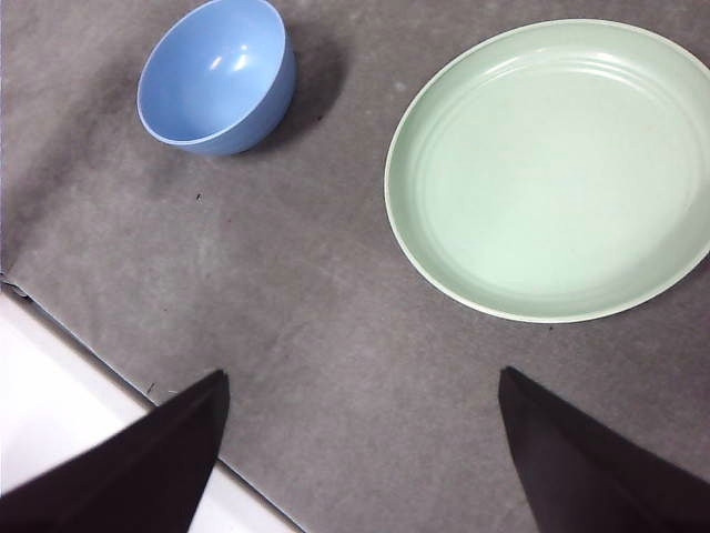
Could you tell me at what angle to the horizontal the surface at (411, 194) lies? approximately 38 degrees
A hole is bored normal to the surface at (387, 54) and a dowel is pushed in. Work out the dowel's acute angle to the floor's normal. approximately 0 degrees
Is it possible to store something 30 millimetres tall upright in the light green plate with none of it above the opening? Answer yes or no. no
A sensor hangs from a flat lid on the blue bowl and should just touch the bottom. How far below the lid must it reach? approximately 53 millimetres
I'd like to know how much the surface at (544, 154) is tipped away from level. approximately 1 degree
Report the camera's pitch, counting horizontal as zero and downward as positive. approximately 62 degrees
